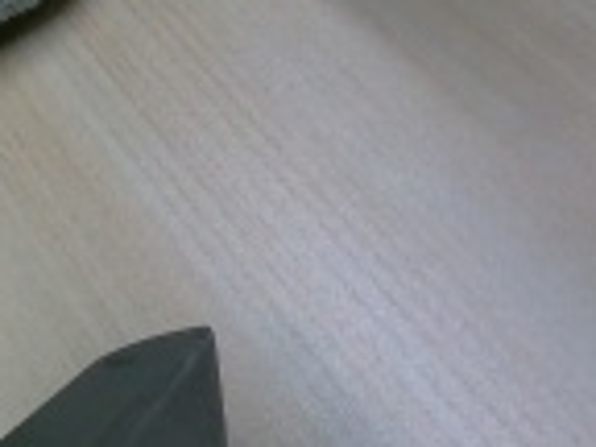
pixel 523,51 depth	13.4 cm
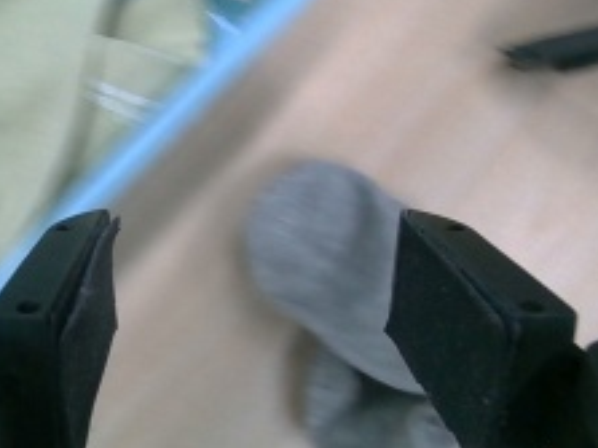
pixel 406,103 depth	24.2 cm
